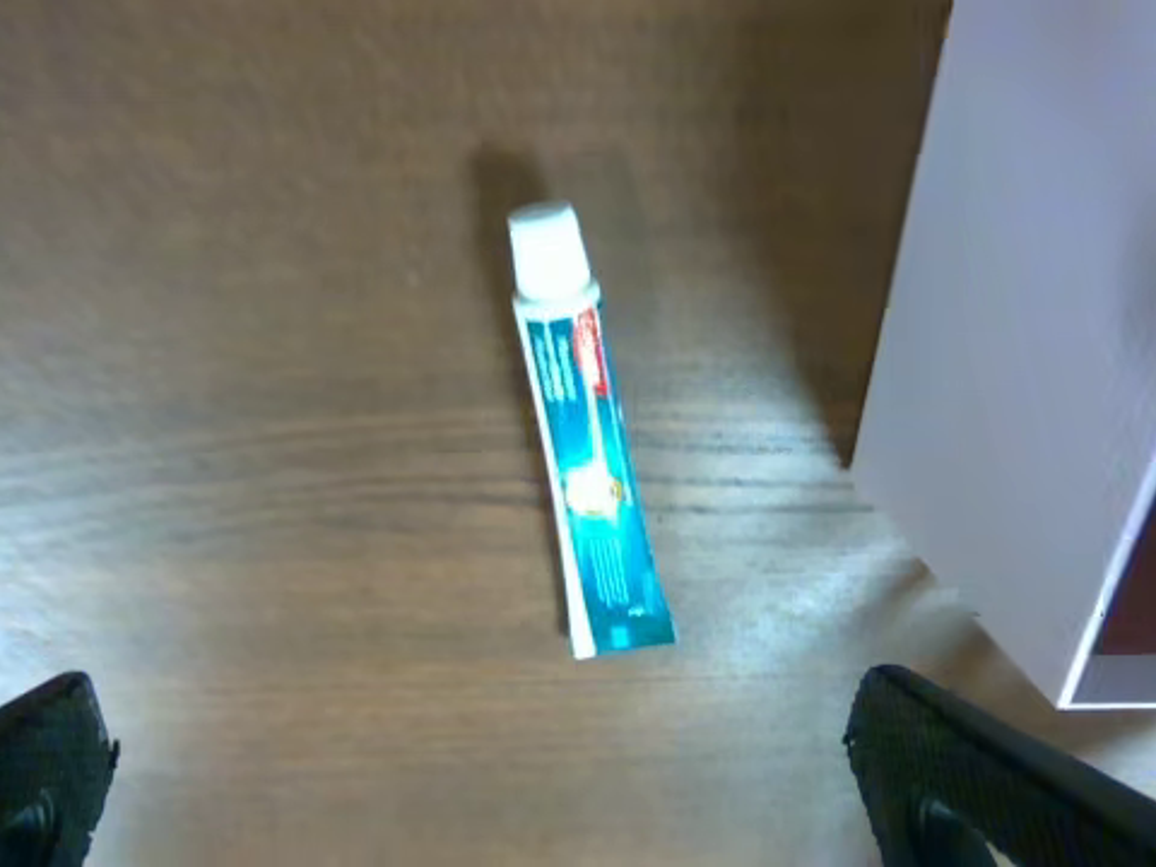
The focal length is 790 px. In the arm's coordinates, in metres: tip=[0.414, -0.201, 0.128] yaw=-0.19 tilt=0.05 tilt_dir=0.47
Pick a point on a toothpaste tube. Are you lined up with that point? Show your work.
Toothpaste tube: at (588, 434)
Spot straight below the gripper: (467, 359)
Offset right in the image ≈ 0.031 m
Offset up in the image ≈ -0.014 m
Image right, in the arm's axes = (cos(yaw), sin(yaw)) = (cos(-0.19), sin(-0.19)) = (0.982, -0.189)
Image up, in the arm's axes = (-sin(yaw), cos(yaw)) = (0.189, 0.982)
Move = offset right × image right + offset up × image up = 0.031 × (0.982, -0.189) + (-0.014) × (0.189, 0.982) = (0.028, -0.020) m
New position = tip + move = (0.414, -0.201) + (0.028, -0.020) = (0.442, -0.221) m
Distance to move = √(0.028² + (-0.020)²) = 0.034 m
Lined up (within 0.02 m)? 0.034 ≥ 0.02, so no
